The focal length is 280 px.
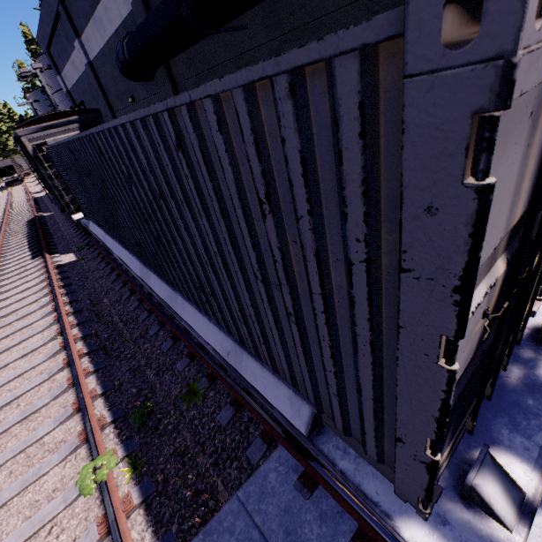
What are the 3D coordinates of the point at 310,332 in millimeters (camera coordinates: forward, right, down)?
(1912, 263, 413)

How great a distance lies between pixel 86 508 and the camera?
3.79m

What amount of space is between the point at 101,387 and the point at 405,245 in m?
6.21

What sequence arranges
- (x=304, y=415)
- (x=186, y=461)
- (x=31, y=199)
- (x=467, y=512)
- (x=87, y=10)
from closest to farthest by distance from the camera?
1. (x=467, y=512)
2. (x=304, y=415)
3. (x=186, y=461)
4. (x=87, y=10)
5. (x=31, y=199)

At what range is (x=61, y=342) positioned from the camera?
22.0 ft

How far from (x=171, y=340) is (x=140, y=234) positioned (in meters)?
2.61

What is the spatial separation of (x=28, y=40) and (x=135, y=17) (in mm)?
41101

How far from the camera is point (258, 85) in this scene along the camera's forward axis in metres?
1.16

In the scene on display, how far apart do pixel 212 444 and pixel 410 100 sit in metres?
4.74

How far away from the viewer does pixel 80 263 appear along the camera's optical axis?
37.7ft

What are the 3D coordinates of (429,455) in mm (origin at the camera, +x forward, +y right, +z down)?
(1453, 802, 933)

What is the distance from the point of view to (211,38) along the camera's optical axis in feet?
25.4

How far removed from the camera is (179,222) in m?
2.69

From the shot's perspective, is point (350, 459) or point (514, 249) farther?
point (350, 459)

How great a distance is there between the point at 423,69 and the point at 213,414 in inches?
194

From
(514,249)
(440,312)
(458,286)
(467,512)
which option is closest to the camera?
(458,286)

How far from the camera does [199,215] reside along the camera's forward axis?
92.1 inches

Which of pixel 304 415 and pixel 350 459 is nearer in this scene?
pixel 350 459

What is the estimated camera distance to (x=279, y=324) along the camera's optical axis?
2197mm

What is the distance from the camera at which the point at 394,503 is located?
6.47 ft

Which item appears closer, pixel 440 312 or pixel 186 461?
pixel 440 312

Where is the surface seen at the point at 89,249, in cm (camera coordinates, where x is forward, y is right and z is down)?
(1248, -810, -97)

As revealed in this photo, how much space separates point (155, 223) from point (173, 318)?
3.87 meters
